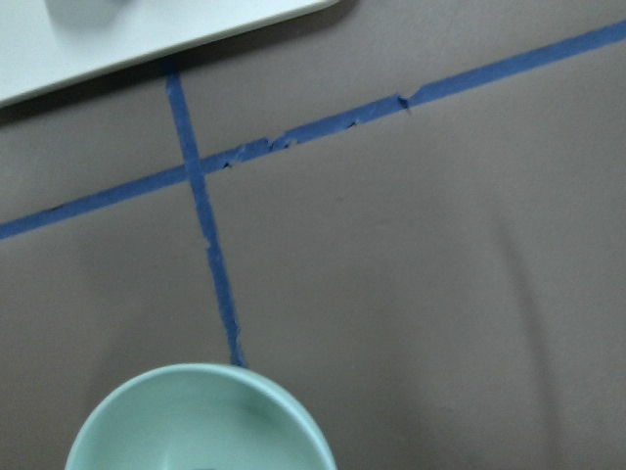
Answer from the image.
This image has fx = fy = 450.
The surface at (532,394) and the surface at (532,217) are 0.091 metres apart.
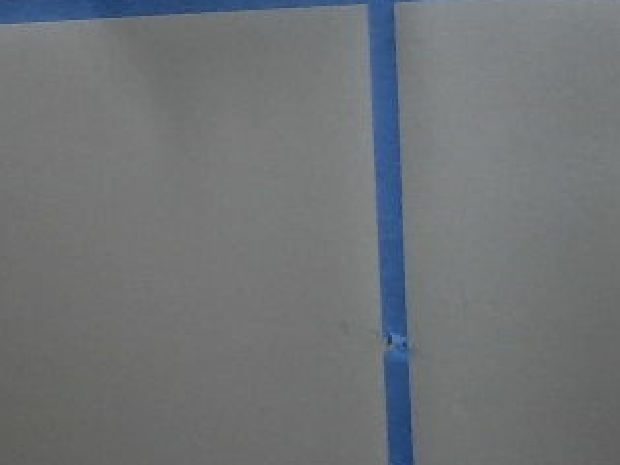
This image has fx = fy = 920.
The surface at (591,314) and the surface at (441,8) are 0.129 metres apart.
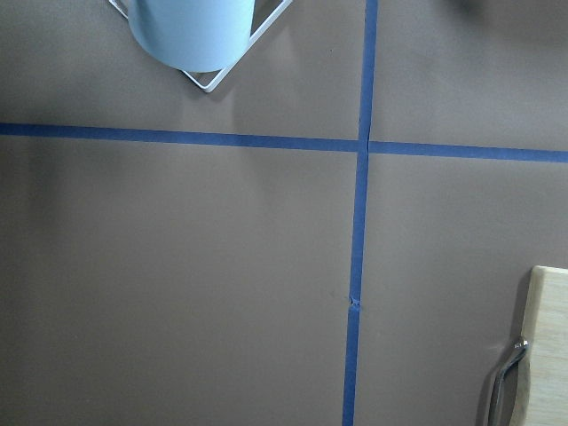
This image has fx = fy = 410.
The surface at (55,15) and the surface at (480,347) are 0.455 metres apart.
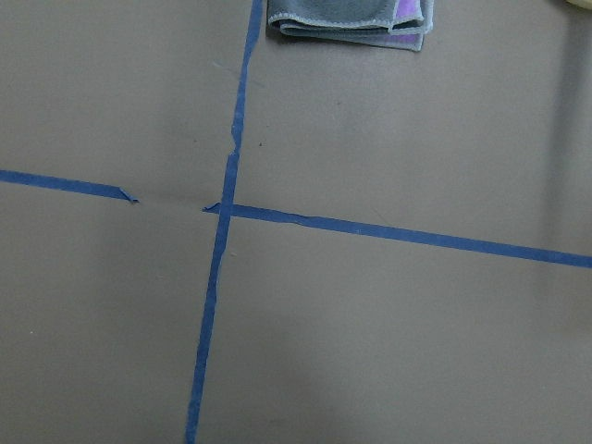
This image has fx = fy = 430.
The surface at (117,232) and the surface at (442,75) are 0.304 metres apart.
